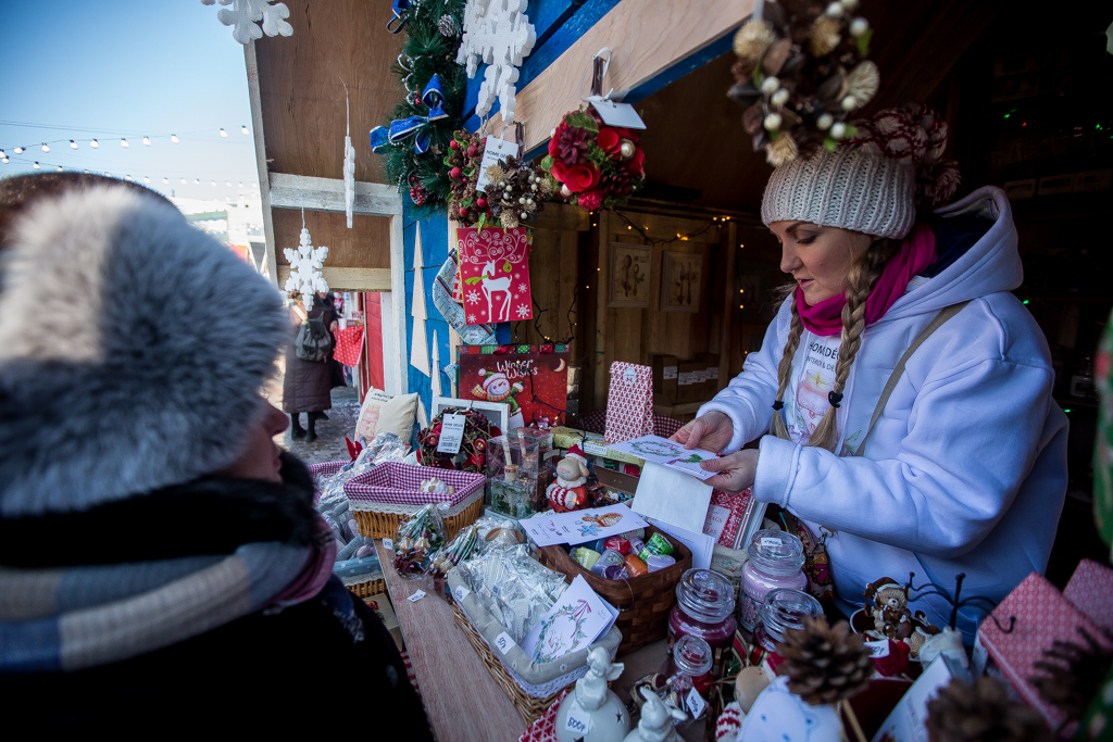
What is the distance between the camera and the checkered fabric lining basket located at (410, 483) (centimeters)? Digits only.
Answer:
131.1
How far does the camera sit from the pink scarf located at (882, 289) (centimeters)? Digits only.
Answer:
79.7
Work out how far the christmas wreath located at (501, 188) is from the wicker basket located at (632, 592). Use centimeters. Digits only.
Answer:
77.0
